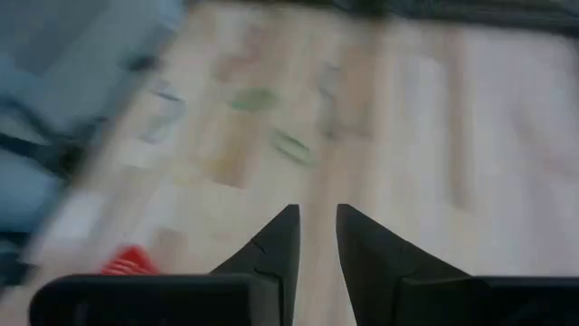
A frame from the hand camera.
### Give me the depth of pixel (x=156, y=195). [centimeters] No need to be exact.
40

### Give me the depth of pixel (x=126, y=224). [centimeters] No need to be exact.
38

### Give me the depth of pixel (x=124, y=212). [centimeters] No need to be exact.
39

